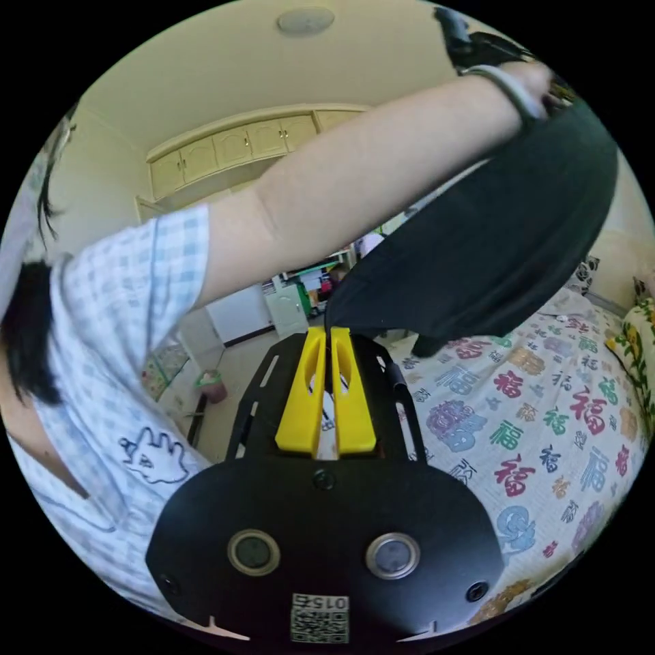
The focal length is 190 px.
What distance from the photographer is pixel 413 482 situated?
42mm

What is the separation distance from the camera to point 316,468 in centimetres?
4.7

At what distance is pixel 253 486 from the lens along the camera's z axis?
0.04 meters

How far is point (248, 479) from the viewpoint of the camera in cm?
4.3

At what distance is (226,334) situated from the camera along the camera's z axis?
10.111ft

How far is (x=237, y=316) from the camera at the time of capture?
298.7cm

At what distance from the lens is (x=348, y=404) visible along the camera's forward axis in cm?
7.2

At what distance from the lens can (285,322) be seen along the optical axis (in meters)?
2.69

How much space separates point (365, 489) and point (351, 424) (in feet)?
0.08

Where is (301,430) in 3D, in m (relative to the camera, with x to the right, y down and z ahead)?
(-0.008, 0.034, 0.063)

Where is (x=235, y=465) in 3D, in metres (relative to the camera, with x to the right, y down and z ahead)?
(-0.027, 0.040, 0.046)

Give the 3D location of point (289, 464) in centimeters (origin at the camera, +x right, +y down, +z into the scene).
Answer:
(-1.0, 3.8, 4.8)

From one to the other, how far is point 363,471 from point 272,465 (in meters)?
0.03

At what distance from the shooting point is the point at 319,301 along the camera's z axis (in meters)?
3.07

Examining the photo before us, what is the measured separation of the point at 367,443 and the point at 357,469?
0.042ft
